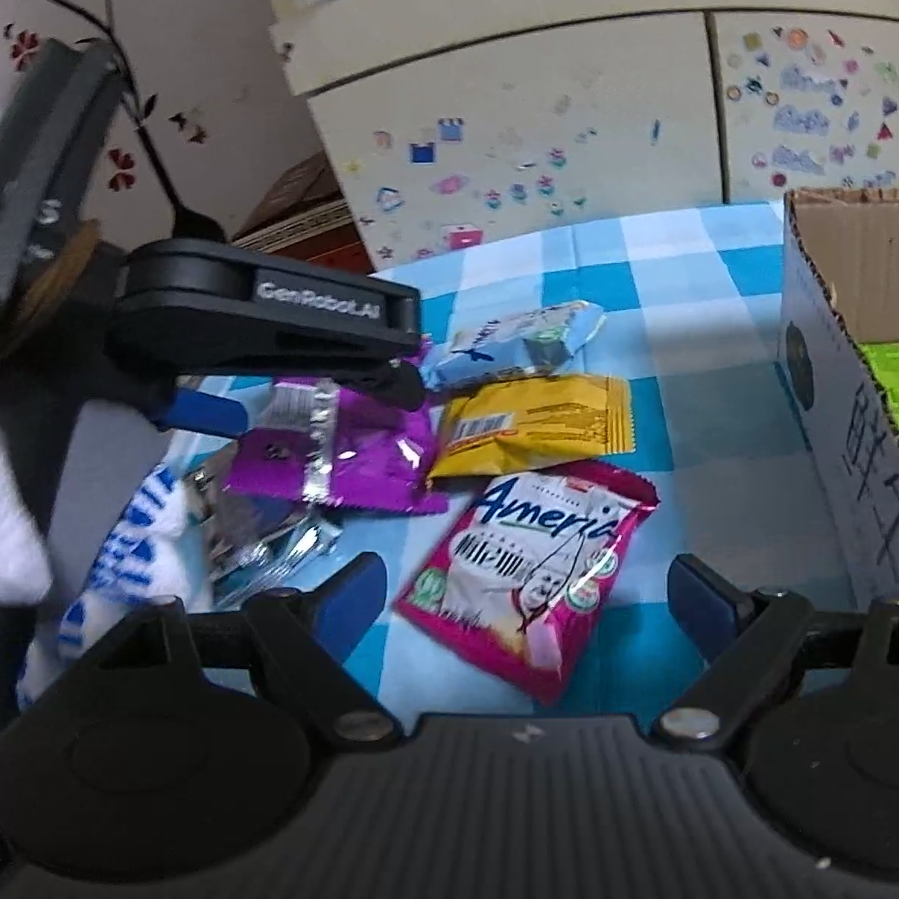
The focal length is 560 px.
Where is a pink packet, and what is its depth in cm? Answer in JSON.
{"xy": [533, 564], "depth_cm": 18.1}
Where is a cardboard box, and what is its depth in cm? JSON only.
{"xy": [869, 436], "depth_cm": 13.4}
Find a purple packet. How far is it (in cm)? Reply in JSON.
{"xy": [355, 461], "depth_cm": 22.0}
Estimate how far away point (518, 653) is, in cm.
16.5
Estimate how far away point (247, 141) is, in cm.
72.7
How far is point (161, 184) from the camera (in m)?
0.757
